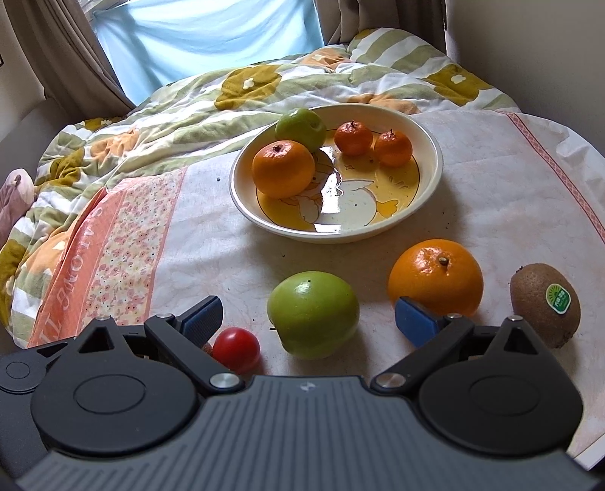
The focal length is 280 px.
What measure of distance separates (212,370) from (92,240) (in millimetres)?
374

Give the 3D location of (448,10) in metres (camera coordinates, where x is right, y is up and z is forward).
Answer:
(0.670, 1.047, 0.882)

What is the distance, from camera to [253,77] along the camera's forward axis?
867 millimetres

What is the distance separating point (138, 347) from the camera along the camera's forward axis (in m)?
0.075

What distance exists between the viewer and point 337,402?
1.98 inches

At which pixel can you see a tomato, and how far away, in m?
(236, 349), 0.167 m

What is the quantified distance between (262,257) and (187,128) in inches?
28.56

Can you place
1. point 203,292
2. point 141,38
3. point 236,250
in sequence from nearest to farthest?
1. point 203,292
2. point 236,250
3. point 141,38

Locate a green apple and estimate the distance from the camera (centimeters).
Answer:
(313, 314), 14.9 centimeters

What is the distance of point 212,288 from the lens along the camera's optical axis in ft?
0.751

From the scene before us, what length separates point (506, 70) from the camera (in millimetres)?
730

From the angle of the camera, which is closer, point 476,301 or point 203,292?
point 476,301

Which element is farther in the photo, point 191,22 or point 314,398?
point 191,22

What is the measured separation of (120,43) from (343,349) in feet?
5.840

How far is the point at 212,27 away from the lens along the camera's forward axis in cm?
112.0

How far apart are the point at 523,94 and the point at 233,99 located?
104.7 cm

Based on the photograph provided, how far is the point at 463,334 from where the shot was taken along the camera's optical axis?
0.074 metres

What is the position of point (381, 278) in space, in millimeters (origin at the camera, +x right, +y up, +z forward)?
(56, -35, 204)

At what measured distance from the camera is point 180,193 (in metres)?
0.326
